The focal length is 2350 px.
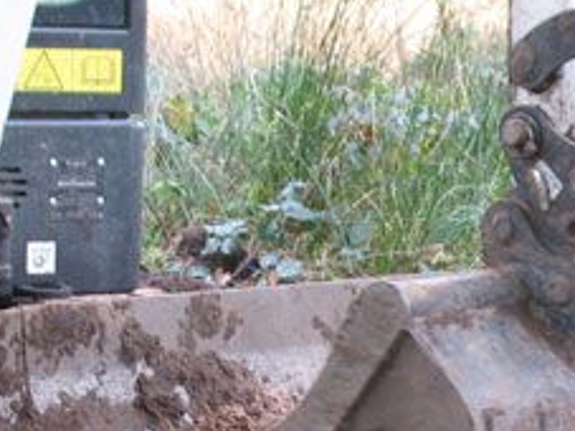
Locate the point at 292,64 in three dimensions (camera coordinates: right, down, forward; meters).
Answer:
(0.02, -0.54, 8.49)

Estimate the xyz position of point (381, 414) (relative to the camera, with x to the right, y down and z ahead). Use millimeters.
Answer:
(154, 326, 3857)

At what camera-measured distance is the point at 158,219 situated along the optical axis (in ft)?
27.2

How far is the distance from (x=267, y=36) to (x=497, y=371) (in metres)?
5.61

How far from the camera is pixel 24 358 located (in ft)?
15.8

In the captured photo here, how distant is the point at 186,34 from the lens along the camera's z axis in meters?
9.81

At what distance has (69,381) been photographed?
484 centimetres

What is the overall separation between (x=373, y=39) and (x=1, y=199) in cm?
366

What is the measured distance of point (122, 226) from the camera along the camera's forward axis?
5.72m

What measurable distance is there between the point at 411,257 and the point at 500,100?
108 centimetres

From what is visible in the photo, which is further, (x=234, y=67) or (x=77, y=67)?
(x=234, y=67)

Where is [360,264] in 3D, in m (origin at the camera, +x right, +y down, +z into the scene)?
(0.23, 0.16, 7.53)

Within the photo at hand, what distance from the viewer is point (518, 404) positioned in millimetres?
3787

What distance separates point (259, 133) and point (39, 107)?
2.74 m

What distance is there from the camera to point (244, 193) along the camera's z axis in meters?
8.21

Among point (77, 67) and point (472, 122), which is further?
point (472, 122)

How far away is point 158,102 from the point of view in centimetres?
924

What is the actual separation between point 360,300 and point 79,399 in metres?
1.20

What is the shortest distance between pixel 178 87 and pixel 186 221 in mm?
1276

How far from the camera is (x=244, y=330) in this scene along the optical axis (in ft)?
15.5

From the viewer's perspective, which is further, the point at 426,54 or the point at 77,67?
the point at 426,54
